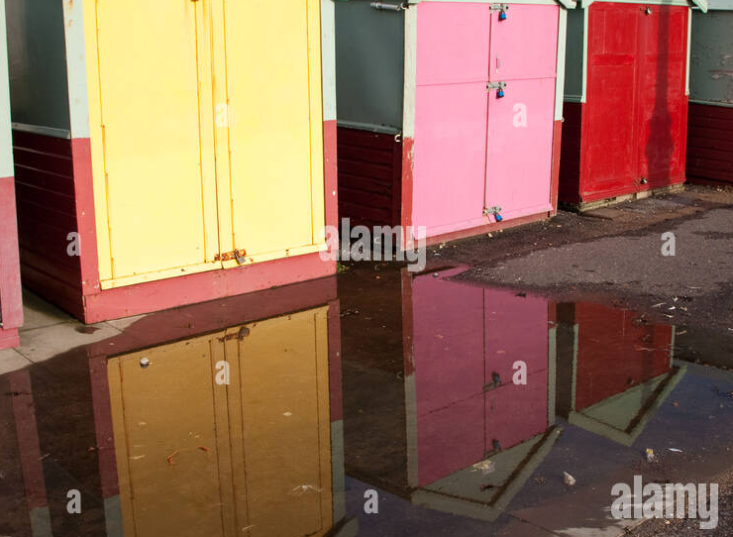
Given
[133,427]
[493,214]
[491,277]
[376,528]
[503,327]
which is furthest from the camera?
[493,214]

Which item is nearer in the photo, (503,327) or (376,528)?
(376,528)

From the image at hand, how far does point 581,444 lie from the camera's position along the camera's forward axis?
18.2 ft

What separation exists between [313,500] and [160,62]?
161 inches

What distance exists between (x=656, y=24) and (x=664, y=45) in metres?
0.33

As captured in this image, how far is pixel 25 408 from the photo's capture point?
236 inches

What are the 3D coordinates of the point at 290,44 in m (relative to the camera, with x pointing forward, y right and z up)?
(8.34, -0.66, 1.96)

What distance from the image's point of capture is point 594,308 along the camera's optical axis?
8.23m

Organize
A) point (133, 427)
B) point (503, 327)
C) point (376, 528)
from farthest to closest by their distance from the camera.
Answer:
1. point (503, 327)
2. point (133, 427)
3. point (376, 528)

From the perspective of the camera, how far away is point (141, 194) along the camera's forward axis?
7.58 m

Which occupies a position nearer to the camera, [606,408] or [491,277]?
[606,408]

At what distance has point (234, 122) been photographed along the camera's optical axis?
318 inches

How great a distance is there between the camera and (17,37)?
7822 millimetres

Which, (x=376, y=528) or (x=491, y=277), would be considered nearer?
(x=376, y=528)

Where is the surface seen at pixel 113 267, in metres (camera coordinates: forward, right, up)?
(7.53, -2.01, 0.01)

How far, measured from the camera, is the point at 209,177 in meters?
7.97

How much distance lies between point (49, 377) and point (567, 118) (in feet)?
25.1

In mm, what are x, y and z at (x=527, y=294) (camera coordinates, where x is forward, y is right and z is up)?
(8605, 1467, -240)

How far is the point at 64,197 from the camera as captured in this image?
7.41 m

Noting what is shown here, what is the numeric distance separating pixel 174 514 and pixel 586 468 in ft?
7.39

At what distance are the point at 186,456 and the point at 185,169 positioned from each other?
311cm

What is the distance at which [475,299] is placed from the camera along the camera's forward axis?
8.43 m

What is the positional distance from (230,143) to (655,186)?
7326 mm
